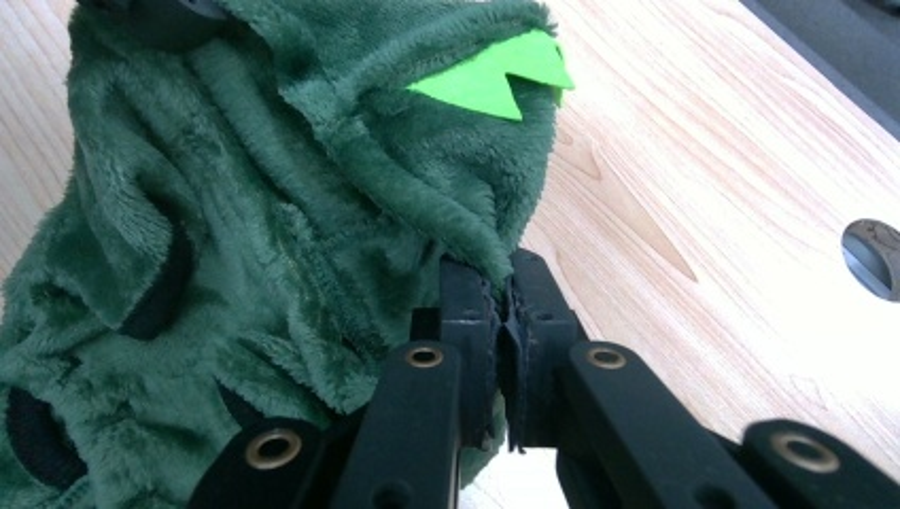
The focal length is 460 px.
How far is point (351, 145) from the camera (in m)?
0.090
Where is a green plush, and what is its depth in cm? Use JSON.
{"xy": [283, 183], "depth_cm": 11.0}
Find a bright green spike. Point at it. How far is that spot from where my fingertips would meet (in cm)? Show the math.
Where the fingertips would meet: at (485, 281), depth ≈ 11.2 cm
Bright green spike: at (470, 85), depth ≈ 8.9 cm
Forward = object depth − fingertip depth = 8.9 − 11.2 = -2.3 cm
Right of the fingertips ≈ -0.5 cm
Down from the fingertips ≈ -3.9 cm
Total distance = √(forward² + right² + down²) = √((-2.3)² + (-0.5)² + (-3.9)²) = 4.6 cm
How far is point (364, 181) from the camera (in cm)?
9.0
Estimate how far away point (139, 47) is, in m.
0.097
